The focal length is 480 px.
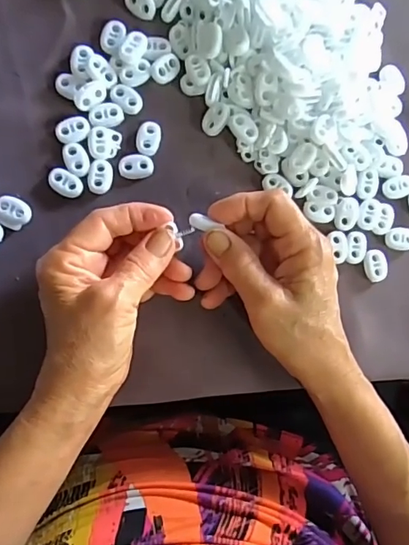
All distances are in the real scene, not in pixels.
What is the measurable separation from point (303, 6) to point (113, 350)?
0.264 meters

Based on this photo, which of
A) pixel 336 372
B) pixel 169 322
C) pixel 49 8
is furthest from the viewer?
pixel 49 8

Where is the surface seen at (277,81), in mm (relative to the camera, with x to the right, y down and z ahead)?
(49, -126, 340)

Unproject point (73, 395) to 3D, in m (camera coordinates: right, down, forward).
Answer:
(-0.069, 0.066, 0.253)

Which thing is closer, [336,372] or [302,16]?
[336,372]

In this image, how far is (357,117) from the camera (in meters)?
0.345

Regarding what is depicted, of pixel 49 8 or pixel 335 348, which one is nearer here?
pixel 335 348

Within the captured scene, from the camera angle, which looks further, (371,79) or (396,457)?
(371,79)

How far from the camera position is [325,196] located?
340 mm

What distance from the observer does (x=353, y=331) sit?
33.5 centimetres

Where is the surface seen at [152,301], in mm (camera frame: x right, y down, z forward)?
(-34, 20, 317)

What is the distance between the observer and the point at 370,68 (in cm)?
35.6

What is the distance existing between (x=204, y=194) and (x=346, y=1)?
0.174 meters

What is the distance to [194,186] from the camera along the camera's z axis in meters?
0.342

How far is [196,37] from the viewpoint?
35.0 centimetres

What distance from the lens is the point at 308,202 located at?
340 mm

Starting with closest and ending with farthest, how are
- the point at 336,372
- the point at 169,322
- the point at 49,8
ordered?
the point at 336,372, the point at 169,322, the point at 49,8

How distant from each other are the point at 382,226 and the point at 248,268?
124 mm

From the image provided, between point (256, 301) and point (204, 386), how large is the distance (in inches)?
3.40

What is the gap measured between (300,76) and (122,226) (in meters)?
0.161

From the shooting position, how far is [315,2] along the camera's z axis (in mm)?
352

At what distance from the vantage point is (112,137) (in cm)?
33.9

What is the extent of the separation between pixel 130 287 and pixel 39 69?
0.580 ft
